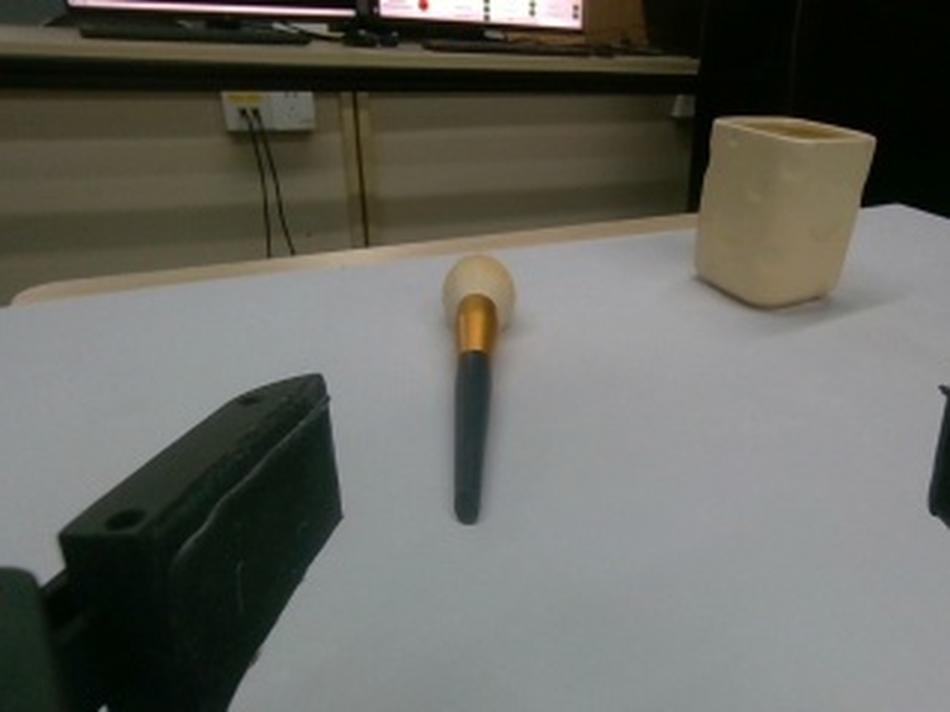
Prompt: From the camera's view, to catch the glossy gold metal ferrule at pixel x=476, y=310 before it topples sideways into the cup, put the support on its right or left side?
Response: right

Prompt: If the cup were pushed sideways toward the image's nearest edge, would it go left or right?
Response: right

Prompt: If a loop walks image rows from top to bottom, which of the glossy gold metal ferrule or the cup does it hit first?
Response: the cup

